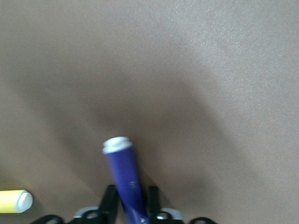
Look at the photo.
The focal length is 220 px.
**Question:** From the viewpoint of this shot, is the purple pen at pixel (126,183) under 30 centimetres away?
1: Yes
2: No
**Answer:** 1

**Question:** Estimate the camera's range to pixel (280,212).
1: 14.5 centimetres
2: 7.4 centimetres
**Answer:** 1

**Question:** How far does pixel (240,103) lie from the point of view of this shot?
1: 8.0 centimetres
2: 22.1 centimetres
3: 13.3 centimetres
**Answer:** 3

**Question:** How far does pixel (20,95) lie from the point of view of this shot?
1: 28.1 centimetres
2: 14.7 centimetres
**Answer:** 2

